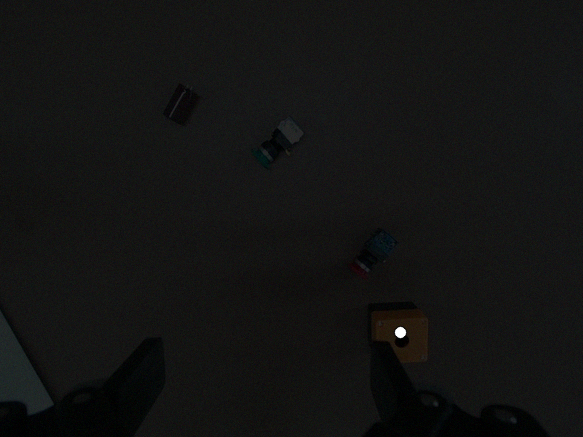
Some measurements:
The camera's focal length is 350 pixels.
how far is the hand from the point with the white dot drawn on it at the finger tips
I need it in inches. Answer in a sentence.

The point with the white dot drawn on it lies roughly 16.0in from the fingertips.

